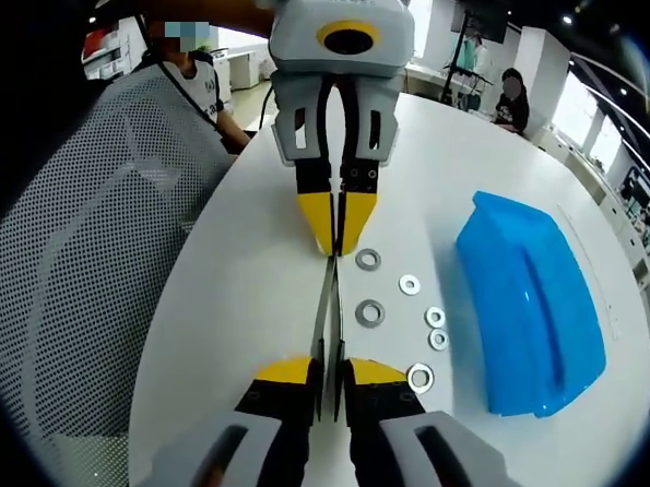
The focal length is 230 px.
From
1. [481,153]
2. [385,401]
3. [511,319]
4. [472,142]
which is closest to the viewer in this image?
[385,401]

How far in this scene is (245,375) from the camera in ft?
0.36

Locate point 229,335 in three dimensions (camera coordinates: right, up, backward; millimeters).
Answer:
(-59, -56, -126)

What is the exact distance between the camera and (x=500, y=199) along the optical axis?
151 millimetres

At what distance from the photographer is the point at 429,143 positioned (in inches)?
12.73

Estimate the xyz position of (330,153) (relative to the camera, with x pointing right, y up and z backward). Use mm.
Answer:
(6, 109, -266)

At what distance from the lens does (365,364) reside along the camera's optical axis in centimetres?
9.6

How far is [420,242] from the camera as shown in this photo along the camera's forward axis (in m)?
0.18

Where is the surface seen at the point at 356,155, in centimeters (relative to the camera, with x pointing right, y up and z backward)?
(1.9, 5.5, -13.6)

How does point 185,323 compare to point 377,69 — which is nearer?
point 377,69

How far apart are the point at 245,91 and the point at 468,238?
13.811ft

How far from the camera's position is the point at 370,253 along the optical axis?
0.564 ft

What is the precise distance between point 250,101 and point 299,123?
3358 millimetres

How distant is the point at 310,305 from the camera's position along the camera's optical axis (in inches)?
5.64

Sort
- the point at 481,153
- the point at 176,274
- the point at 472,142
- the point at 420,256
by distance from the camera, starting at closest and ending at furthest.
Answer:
the point at 176,274 < the point at 420,256 < the point at 481,153 < the point at 472,142

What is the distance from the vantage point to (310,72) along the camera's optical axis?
0.377ft

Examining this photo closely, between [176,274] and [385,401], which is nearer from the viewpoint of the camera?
[385,401]

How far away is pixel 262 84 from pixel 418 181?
14.618ft

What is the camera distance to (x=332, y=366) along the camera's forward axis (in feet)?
0.39

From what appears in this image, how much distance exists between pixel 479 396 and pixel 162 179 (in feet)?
1.01

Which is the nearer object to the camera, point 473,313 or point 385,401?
point 385,401

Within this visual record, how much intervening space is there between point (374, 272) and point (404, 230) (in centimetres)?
5.4

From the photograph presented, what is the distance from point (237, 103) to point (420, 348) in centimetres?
348.7
